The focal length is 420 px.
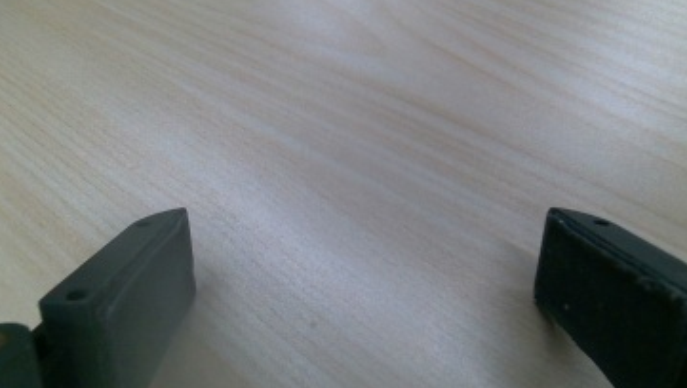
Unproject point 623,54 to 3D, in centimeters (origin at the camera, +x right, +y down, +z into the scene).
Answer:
(9.5, -4.7, 14.4)

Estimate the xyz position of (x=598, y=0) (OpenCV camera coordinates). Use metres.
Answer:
(0.094, -0.071, 0.157)

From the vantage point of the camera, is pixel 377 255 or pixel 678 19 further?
pixel 678 19

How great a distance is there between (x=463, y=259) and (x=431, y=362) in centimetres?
2.8

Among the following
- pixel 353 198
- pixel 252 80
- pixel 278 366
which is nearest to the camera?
pixel 278 366

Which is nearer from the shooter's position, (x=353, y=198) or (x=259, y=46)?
(x=353, y=198)

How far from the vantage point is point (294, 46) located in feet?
0.472

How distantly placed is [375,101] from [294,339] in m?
0.076

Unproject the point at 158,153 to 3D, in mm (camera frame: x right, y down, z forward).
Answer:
(-56, -12, 123)

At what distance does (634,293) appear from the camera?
0.217ft

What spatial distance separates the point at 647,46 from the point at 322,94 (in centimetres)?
11.3

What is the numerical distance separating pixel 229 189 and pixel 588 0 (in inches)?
5.80

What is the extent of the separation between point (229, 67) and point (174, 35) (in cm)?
2.7

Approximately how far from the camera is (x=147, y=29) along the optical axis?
0.148 metres

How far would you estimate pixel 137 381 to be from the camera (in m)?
0.066

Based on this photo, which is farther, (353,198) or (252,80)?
(252,80)

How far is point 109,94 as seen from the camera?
0.440 feet

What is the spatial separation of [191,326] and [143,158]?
5.4 centimetres

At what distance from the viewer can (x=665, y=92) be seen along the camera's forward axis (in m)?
0.136

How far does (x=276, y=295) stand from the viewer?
103 millimetres

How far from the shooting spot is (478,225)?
0.371 feet

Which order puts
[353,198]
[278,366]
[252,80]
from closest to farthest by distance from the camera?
[278,366]
[353,198]
[252,80]

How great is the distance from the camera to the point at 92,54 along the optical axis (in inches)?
5.60
